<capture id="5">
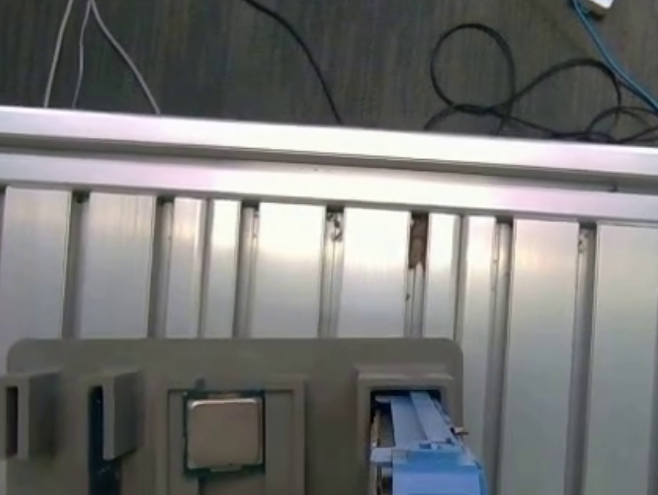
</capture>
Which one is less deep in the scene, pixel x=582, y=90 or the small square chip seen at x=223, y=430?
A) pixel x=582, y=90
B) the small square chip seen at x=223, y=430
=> B
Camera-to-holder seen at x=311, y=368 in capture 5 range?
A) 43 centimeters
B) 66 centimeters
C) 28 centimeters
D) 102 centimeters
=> C
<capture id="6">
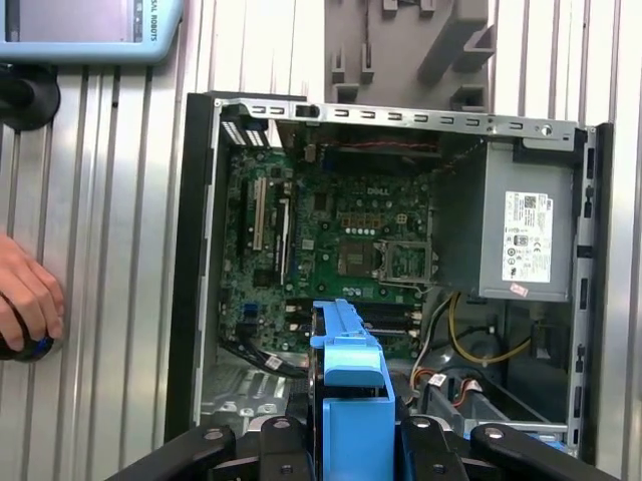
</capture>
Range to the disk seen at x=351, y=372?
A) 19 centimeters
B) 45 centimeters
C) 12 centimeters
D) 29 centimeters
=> C
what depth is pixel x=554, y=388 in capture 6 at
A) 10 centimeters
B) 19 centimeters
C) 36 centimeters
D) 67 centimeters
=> C
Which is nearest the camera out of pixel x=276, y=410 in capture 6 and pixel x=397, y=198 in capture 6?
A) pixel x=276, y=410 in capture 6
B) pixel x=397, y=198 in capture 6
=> A
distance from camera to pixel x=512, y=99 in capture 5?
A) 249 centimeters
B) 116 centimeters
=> B
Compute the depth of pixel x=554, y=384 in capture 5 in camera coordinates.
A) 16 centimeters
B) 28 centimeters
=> B
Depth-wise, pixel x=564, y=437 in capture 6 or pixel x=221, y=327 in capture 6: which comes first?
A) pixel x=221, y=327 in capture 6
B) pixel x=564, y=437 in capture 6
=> B
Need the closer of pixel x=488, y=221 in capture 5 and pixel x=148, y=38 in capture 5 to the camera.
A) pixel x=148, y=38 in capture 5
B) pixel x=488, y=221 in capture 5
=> B
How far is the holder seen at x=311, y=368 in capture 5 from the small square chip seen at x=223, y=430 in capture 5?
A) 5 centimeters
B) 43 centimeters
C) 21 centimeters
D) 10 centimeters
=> A
